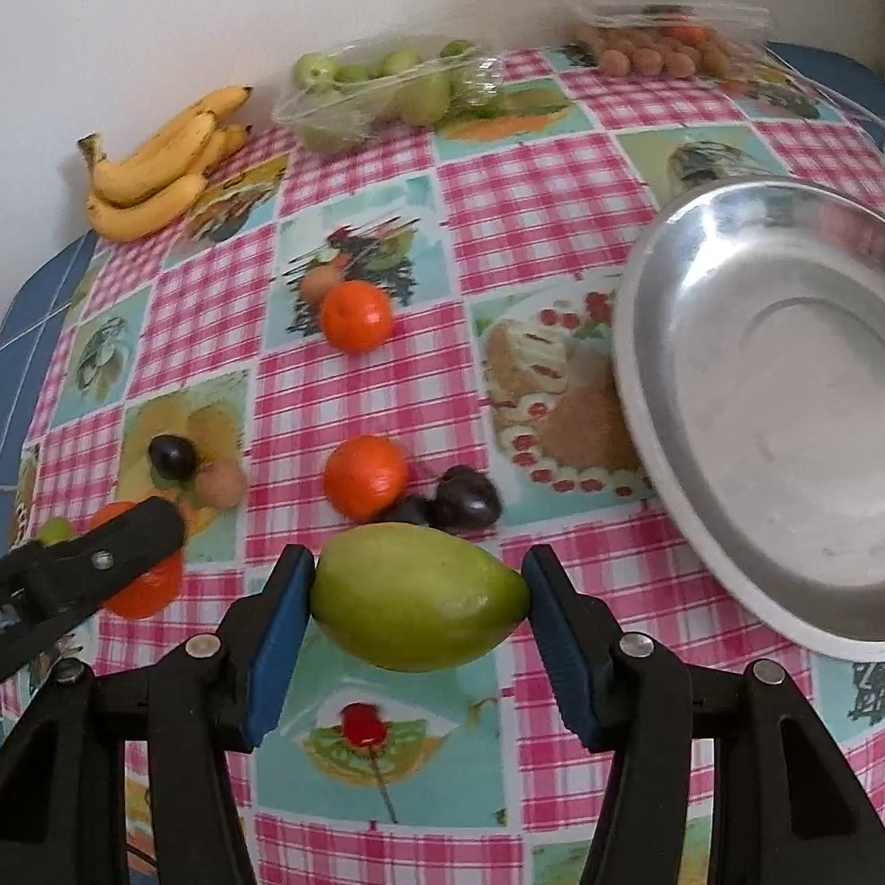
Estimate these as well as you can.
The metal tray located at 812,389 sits 16.0 cm from the camera.
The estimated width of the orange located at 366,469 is 3.4 cm.
